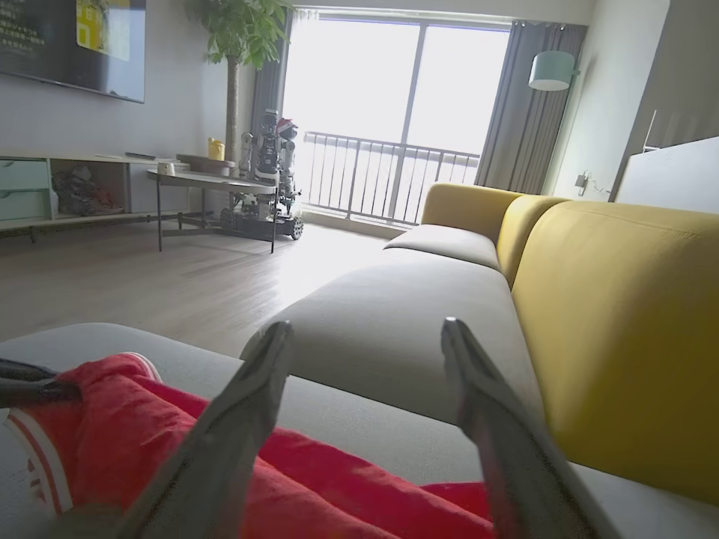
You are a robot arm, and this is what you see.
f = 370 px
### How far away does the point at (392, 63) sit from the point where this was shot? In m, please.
3.934 metres

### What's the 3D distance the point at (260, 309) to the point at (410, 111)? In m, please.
3.062 metres

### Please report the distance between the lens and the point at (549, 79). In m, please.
2.834 metres

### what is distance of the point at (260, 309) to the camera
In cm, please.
169.6 centimetres

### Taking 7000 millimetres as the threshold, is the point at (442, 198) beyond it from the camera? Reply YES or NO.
NO

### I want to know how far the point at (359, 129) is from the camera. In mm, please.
4157 millimetres

